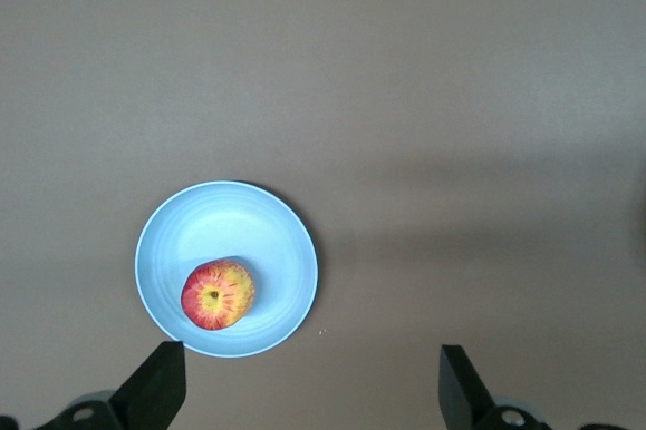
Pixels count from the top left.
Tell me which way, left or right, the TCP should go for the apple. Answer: left
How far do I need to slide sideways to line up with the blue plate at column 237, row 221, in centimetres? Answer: left: 10.5 centimetres
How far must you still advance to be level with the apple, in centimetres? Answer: 26.4 centimetres
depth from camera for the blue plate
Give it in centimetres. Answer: 48.1 centimetres
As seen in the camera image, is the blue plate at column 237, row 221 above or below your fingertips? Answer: above
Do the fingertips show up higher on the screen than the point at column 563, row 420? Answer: yes
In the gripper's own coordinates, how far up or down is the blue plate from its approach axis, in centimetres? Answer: up: 1.8 centimetres
